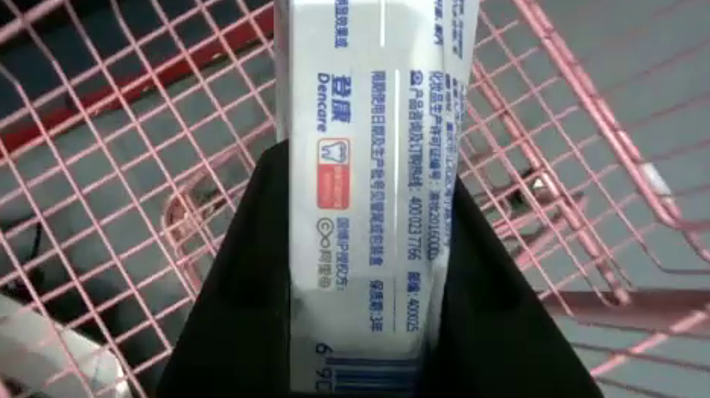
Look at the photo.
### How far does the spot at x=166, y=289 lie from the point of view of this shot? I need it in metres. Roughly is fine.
Approx. 0.88 m

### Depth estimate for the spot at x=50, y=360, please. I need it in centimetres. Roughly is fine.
Approx. 65 cm

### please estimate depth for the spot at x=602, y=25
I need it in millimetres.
Approx. 1005 mm

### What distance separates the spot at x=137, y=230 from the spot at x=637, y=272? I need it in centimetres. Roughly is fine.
Approx. 94 cm

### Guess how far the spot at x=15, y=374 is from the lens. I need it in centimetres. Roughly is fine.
Approx. 63 cm

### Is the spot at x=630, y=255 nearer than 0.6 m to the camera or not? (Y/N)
N

